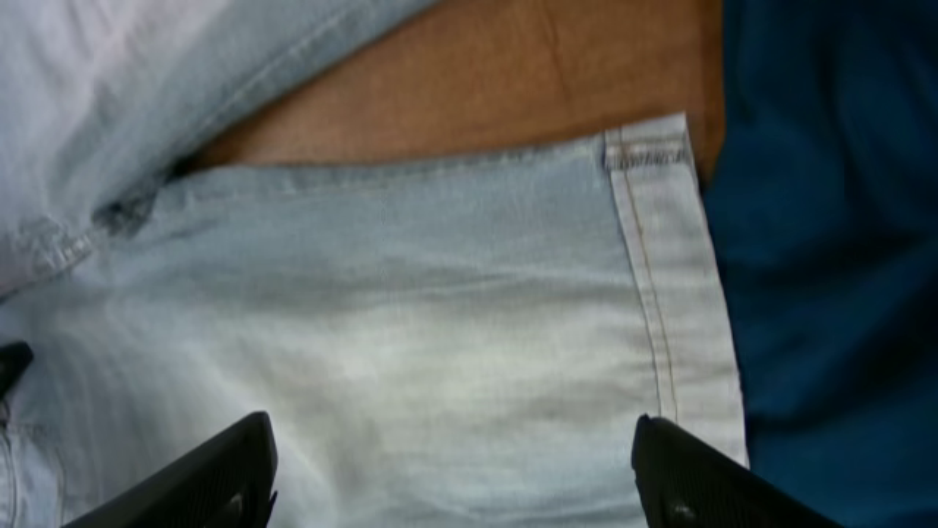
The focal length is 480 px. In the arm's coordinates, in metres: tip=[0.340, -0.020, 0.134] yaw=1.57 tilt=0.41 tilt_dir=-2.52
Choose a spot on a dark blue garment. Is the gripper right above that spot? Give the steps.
Dark blue garment: at (822, 197)
Going straight down, the gripper lands at: (537, 305)
Offset right in the picture: about 0.115 m
Offset up in the picture: about 0.052 m
Picture right, in the arm's axes = (cos(yaw), sin(yaw)) = (cos(1.57), sin(1.57)) = (0.001, 1.000)
Picture up, in the arm's axes = (-sin(yaw), cos(yaw)) = (-1.000, 0.001)
Move = offset right * picture right + offset up * picture up = 0.115 * (0.001, 1.000) + 0.052 * (-1.000, 0.001) = (-0.052, 0.115) m
Target = tip + move = (0.340, -0.020) + (-0.052, 0.115) = (0.288, 0.095) m
Distance to move = sqrt((-0.052)^2 + 0.115^2) = 0.126 m
Lined up (within 0.02 m)? 0.126 >= 0.02, so no
